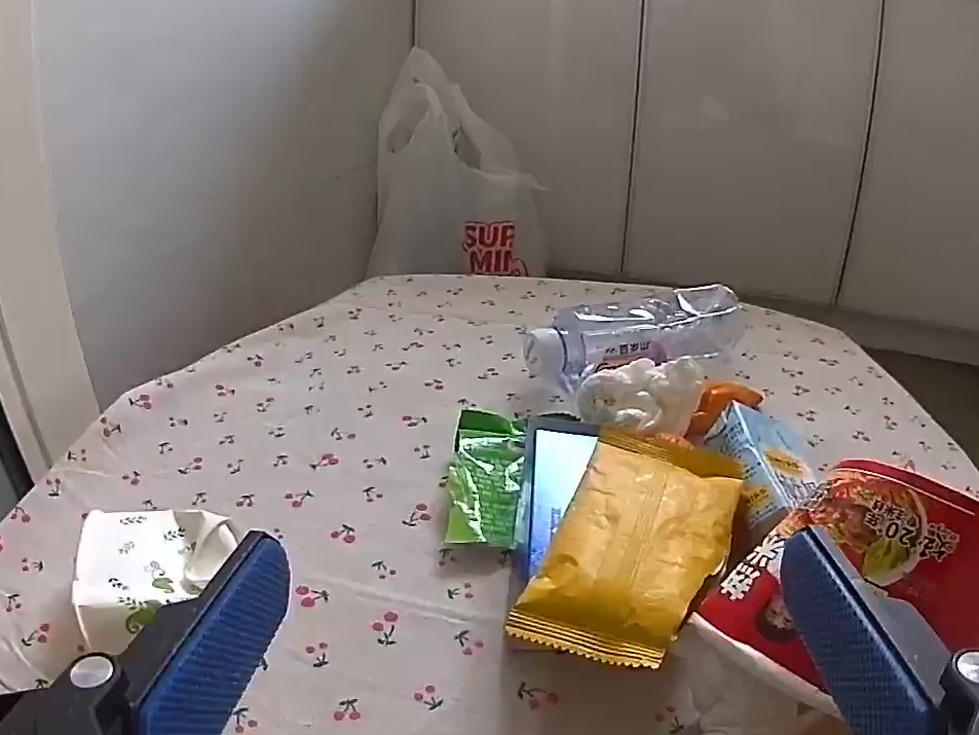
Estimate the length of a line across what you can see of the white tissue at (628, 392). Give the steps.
Actual size ~ 7.0 cm
Edges: (579, 390), (699, 397)
Size in pixels = sqrt((699 - 579)**2 + (397 - 390)**2) = 120 px
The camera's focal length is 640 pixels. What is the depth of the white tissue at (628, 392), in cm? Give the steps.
Depth = focal length * actual size / size in pixels = 640 * 7.0 / 120 = 37.3 cm
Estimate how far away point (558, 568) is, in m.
0.23
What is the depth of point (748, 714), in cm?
19.8
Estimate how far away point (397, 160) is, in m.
0.90
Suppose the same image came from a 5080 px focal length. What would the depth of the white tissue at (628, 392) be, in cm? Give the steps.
Depth = focal length * actual size / size in pixels = 5080 * 7.0 / 120 = 296.3 cm
